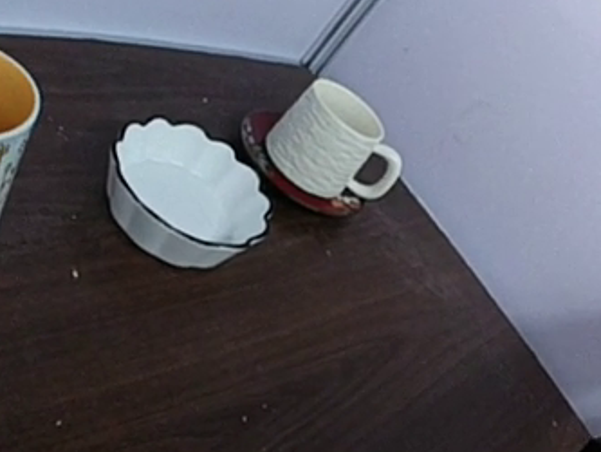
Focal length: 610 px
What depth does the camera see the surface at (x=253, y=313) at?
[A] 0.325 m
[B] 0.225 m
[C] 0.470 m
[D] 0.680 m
[C] 0.470 m
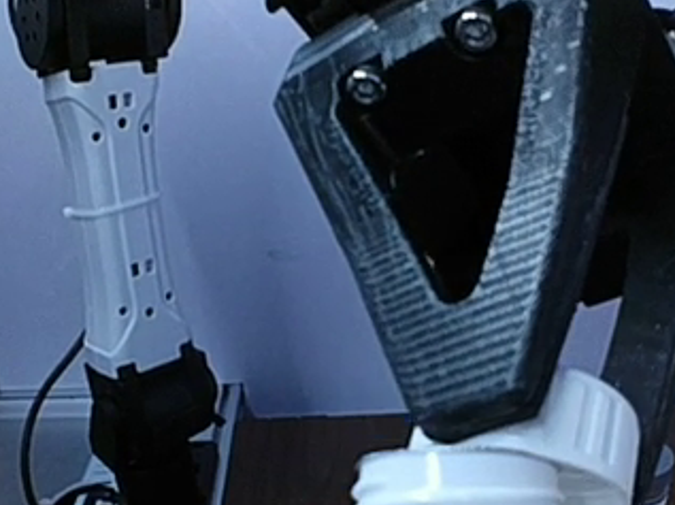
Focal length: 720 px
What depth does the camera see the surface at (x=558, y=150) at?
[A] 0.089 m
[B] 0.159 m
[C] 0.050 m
[A] 0.089 m
